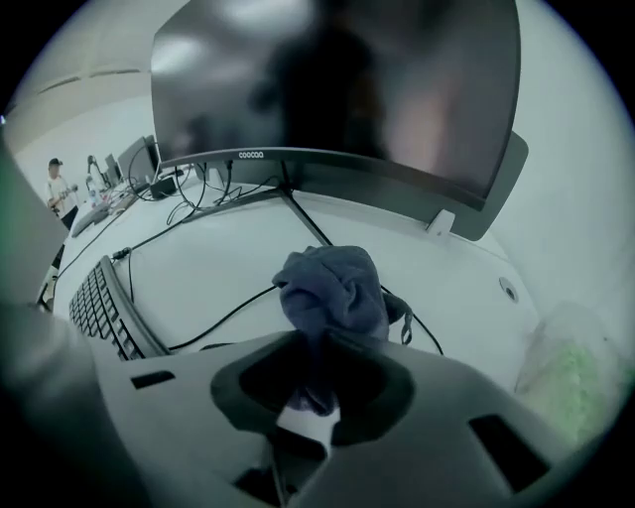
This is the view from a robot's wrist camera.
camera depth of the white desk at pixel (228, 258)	184 millimeters
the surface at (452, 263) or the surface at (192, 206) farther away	the surface at (192, 206)
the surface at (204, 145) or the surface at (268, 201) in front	the surface at (204, 145)
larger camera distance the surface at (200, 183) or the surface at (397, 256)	the surface at (200, 183)
